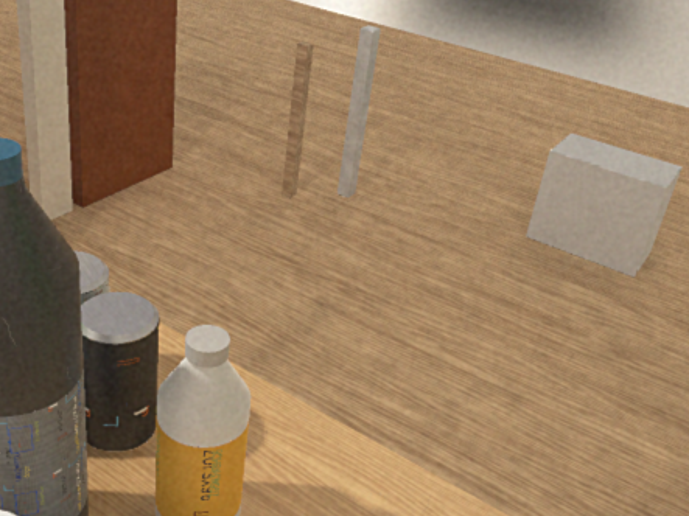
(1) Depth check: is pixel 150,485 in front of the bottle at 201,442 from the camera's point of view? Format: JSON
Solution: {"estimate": false}
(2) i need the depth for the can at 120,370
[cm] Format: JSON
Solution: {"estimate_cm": 61.9}
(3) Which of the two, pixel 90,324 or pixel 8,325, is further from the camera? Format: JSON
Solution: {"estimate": "pixel 90,324"}
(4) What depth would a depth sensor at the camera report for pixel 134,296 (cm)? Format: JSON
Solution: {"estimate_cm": 65.0}
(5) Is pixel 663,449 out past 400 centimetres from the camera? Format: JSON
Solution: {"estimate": false}
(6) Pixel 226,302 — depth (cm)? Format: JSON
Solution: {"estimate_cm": 243.0}
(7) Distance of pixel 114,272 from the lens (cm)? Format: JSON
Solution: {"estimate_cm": 248.0}
